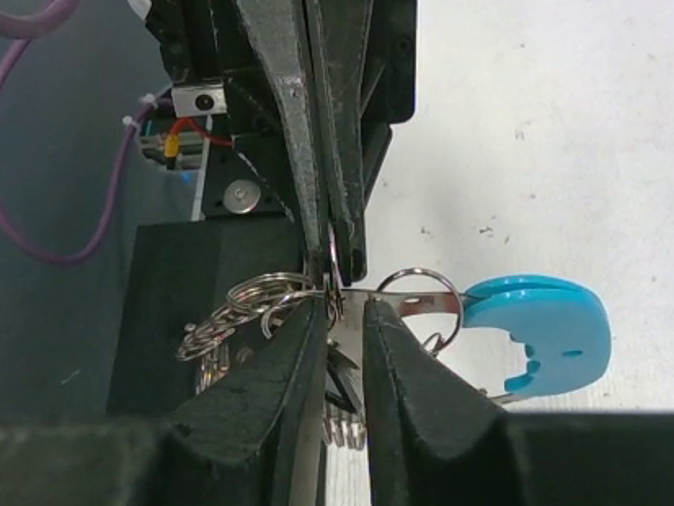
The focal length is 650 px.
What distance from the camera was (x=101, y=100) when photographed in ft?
1.89

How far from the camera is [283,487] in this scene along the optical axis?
0.07 meters

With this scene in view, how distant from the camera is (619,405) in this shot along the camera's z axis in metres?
0.38

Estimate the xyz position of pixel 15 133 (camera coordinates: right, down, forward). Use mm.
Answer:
(-290, -108, 583)

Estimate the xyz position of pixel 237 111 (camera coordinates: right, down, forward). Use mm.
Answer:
(-30, -43, 196)

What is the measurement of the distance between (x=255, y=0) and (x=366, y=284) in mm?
315

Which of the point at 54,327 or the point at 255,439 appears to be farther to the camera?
the point at 54,327

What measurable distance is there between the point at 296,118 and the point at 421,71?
0.40 meters

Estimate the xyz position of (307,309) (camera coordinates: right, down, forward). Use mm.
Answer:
(-6, 12, 133)

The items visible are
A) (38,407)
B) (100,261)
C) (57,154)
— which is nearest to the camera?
(38,407)

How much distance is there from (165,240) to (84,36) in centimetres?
25.3

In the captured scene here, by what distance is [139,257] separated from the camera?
0.50 metres

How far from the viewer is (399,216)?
0.47 metres

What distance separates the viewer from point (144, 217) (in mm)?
521

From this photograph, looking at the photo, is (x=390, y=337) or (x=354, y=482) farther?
(x=354, y=482)

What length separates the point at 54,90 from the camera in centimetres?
59.3

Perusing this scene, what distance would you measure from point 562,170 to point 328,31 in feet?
1.13

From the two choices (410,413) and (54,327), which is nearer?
(410,413)

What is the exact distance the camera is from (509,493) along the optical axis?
34mm

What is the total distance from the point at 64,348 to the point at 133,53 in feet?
0.91

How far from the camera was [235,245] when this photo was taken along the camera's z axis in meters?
0.48

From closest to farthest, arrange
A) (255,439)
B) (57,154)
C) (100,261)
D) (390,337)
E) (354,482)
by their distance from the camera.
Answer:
(255,439), (390,337), (354,482), (100,261), (57,154)

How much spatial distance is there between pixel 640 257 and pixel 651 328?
0.05 metres
